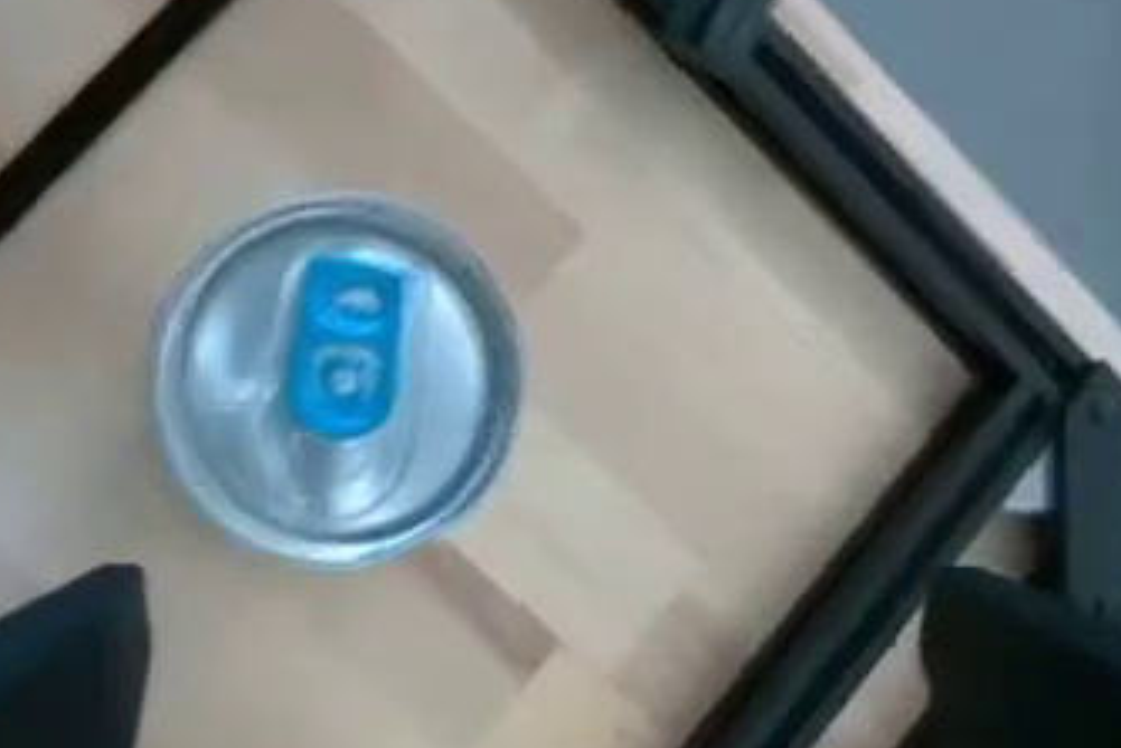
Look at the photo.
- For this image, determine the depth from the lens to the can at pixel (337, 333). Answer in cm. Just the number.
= 15.2
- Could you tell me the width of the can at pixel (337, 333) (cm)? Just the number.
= 5.2
